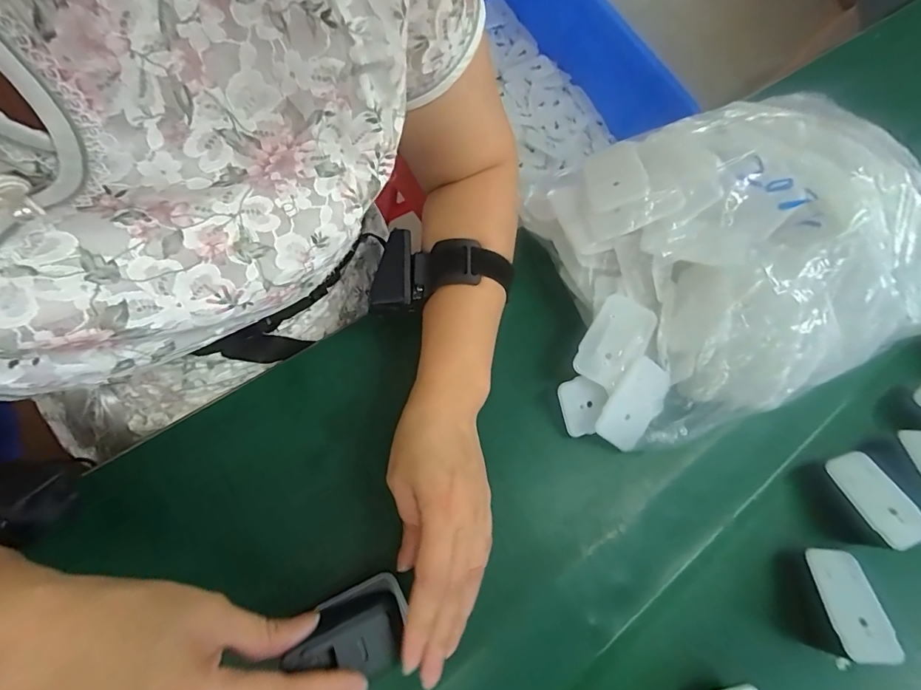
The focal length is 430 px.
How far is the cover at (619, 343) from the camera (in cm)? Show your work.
Edge pixels: (639, 303), (591, 380)
Actual size ≈ 7.0 cm
Size in pixels = √((639 - 591)² + (380 - 303)²) = 91 px
Distance = focal length × actual size / size in pixels = 430 × 7.0 / 91 = 33.1 cm
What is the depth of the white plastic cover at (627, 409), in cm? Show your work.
Edge pixels: (661, 367), (607, 441)
Actual size ≈ 7.0 cm
Size in pixels = √((661 - 607)² + (441 - 367)²) = 92 px
Distance = focal length × actual size / size in pixels = 430 × 7.0 / 92 = 32.7 cm
